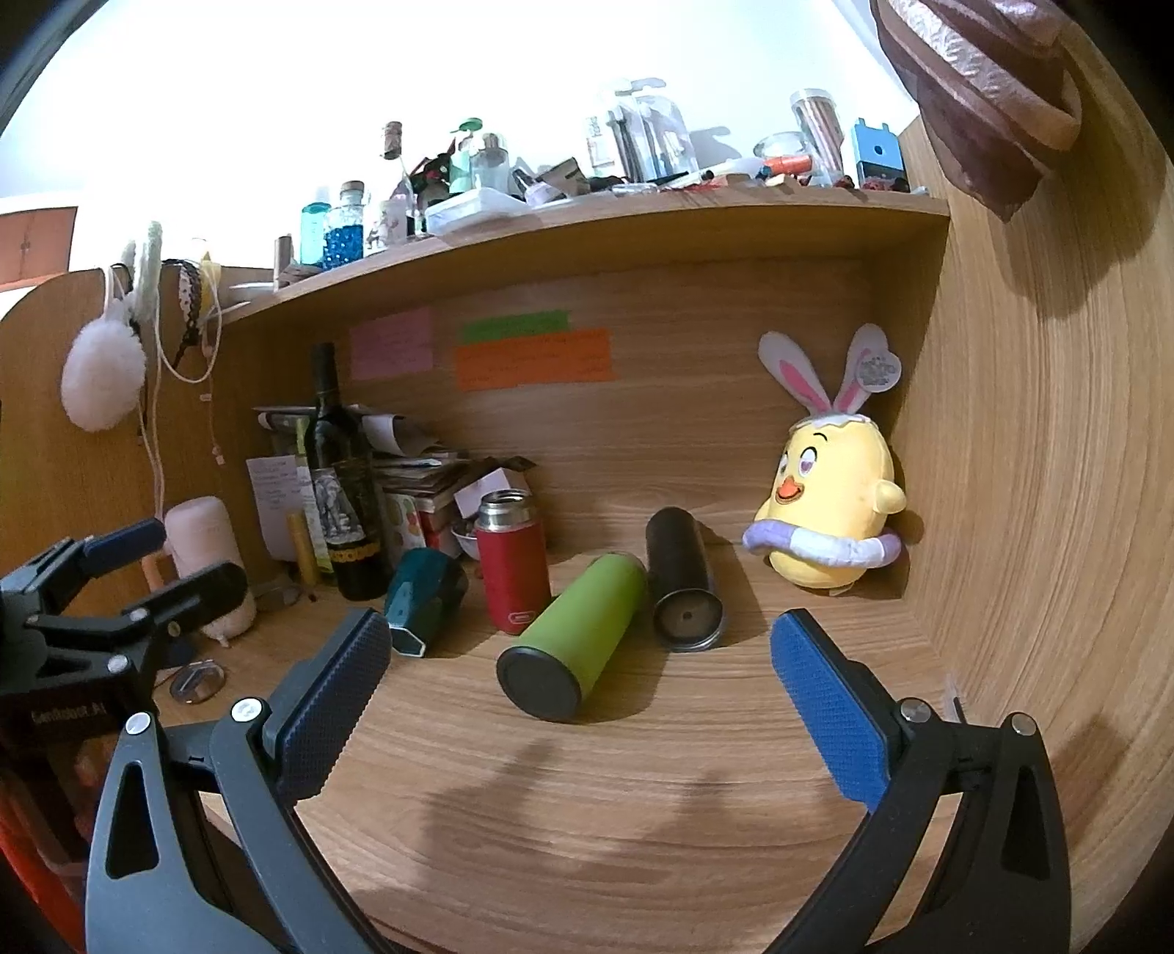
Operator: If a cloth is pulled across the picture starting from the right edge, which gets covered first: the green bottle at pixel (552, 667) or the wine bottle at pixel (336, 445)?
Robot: the green bottle
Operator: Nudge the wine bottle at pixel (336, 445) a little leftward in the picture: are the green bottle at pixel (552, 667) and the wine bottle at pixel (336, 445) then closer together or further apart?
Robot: further apart
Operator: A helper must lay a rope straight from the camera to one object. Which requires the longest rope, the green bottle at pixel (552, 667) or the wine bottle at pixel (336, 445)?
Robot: the wine bottle
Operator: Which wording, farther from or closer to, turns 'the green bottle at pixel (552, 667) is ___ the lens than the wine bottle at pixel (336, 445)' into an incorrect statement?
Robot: farther from
